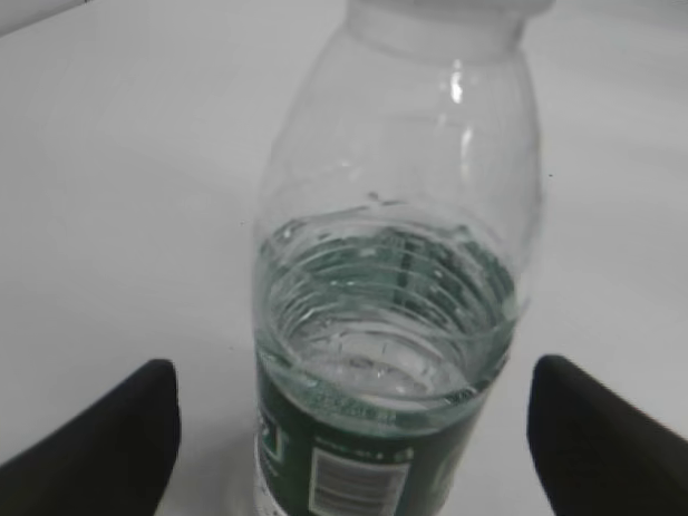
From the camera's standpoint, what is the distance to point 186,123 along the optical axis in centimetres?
34.4

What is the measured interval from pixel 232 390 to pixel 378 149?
0.620ft

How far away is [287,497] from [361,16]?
1.507 ft

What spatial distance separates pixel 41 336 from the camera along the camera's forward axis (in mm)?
221

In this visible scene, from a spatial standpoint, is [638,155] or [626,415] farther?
[638,155]

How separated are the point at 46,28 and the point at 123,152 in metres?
0.19

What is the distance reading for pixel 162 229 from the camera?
0.892ft

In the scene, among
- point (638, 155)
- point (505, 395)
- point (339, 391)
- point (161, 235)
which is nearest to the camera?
point (339, 391)

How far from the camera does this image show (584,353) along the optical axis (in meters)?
0.24

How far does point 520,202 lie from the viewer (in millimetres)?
315

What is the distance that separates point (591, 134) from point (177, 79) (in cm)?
29.1

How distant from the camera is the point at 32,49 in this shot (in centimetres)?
39.4

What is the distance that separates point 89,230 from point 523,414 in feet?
0.69

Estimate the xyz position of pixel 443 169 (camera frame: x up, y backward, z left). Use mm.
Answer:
(54, -332, -60)

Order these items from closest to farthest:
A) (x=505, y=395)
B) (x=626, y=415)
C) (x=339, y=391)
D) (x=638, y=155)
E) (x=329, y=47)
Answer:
1. (x=626, y=415)
2. (x=339, y=391)
3. (x=505, y=395)
4. (x=638, y=155)
5. (x=329, y=47)

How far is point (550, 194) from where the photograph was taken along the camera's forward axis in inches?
12.73

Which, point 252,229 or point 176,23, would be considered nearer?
point 252,229

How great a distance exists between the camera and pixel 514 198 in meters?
0.32

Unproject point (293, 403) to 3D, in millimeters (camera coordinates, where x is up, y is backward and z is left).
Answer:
(-31, -117, 11)

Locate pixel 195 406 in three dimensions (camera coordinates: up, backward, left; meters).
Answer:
(-0.054, -0.205, 0.055)

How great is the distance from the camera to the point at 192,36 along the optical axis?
1.436ft

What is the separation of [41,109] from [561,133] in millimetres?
339

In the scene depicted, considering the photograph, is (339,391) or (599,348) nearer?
(339,391)
